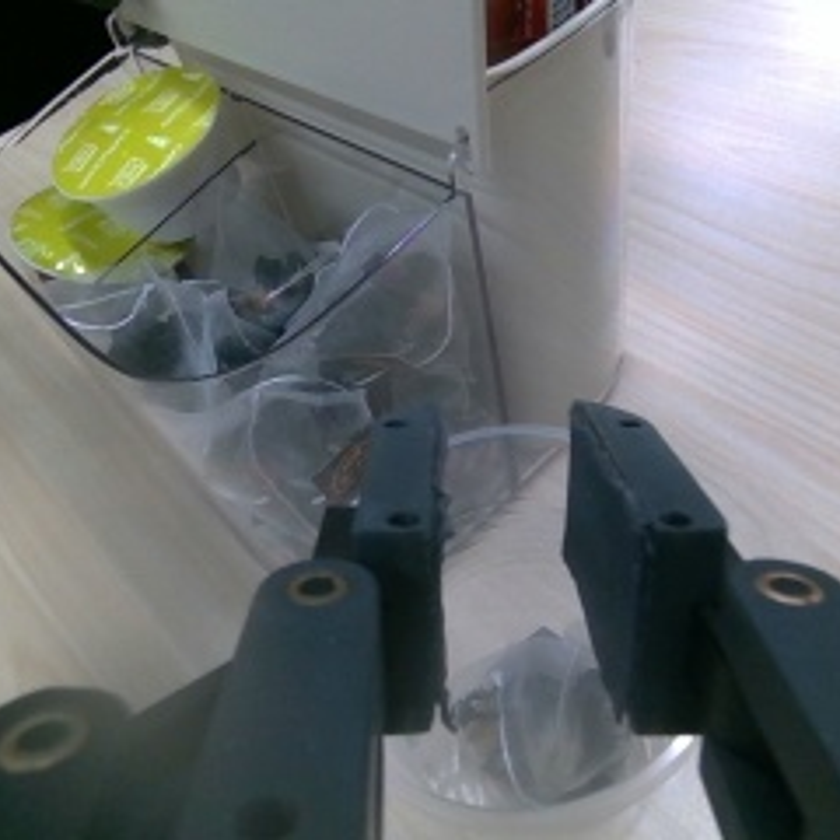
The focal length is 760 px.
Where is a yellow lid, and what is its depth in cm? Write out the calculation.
Position in the image: (148, 120)
Edges: (57, 180), (216, 84)
Span in the image = √((216 - 57)² + (180 - 84)²) = 186 px
Physical span ≈ 5.1 cm
Depth = focal length · physical span / span in the image = 760 · 5.1 / 186 = 20.8 cm
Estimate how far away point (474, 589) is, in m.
0.236
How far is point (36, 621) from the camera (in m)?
0.252
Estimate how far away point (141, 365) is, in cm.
18.9
